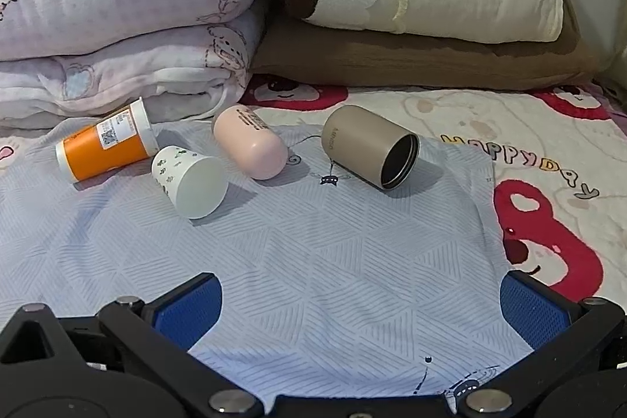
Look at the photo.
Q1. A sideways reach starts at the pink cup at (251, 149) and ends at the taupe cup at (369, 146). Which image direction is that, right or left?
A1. right

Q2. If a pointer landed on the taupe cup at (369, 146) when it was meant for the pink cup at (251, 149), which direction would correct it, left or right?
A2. left

